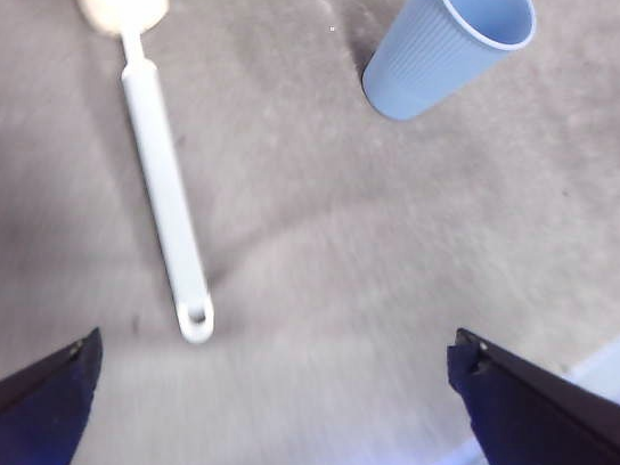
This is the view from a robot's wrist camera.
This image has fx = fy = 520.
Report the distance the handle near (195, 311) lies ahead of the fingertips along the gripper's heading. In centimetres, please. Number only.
15.3
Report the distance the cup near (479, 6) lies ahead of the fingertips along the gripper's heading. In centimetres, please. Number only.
29.0
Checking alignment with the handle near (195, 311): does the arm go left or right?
left
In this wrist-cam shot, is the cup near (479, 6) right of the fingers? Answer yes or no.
Yes.
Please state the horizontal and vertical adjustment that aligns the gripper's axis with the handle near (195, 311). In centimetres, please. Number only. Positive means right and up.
(-4.8, -7.1)
